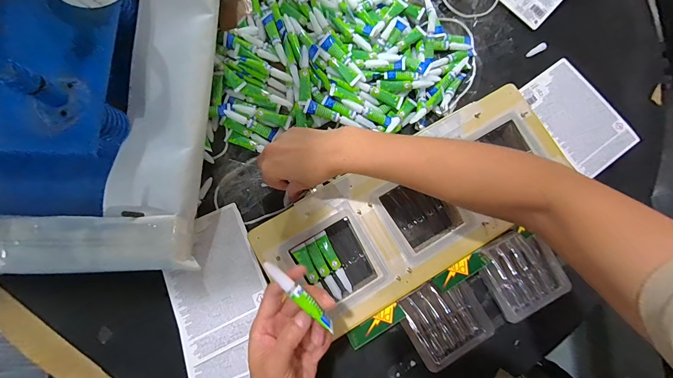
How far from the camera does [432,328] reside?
0.416 m

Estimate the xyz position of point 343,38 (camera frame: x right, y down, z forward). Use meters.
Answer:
(0.010, -0.218, 0.443)

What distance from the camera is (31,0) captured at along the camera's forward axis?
0.991 feet

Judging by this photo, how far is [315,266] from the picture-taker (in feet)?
1.276

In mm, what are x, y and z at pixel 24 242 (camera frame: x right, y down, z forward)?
(-331, 56, 318)

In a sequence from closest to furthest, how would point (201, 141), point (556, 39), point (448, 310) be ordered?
point (201, 141)
point (448, 310)
point (556, 39)

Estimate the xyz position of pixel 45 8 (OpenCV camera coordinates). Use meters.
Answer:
(-0.292, -0.182, 0.301)

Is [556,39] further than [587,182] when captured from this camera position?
Yes

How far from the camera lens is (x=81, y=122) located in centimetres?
28.4

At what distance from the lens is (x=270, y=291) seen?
0.945 feet

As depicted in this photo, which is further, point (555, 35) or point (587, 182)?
point (555, 35)

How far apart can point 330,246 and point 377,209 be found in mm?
78

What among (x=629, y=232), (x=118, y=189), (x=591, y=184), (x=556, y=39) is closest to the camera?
(x=629, y=232)

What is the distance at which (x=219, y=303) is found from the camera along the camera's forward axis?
0.377 m

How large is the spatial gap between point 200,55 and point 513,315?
1.732 feet

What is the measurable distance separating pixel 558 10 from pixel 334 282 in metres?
0.555

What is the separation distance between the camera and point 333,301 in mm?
381

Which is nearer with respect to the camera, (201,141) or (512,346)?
(201,141)

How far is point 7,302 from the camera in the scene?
38.8cm

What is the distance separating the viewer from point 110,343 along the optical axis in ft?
1.333

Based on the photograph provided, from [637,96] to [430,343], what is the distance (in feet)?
1.659

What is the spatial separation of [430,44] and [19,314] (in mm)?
675

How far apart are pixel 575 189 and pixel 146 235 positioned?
1.389 feet
